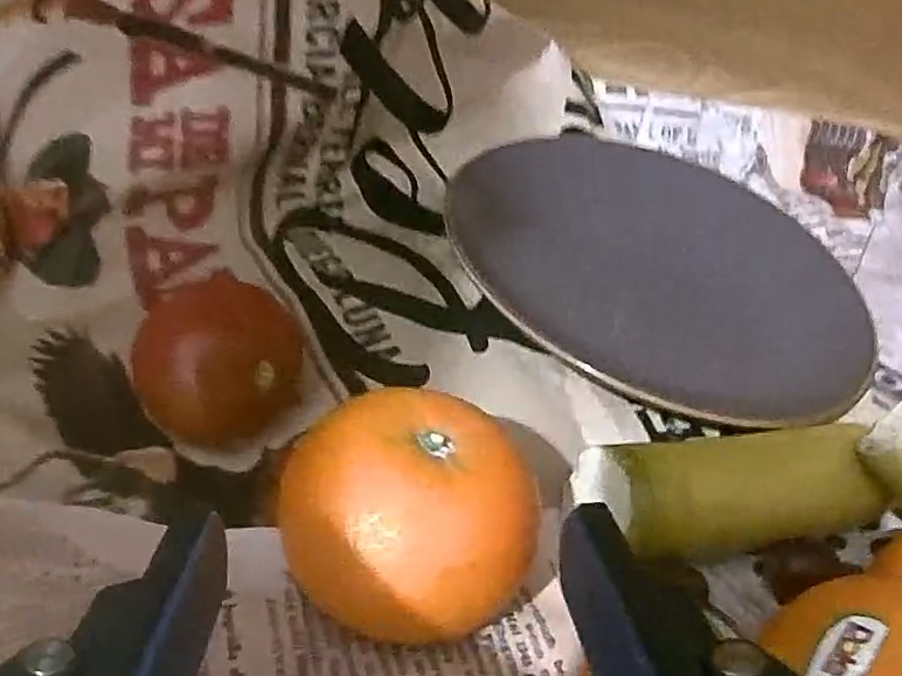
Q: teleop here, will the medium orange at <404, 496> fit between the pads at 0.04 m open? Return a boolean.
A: false
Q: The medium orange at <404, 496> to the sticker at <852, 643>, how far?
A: about 0.103 m
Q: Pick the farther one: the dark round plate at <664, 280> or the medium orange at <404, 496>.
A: the dark round plate
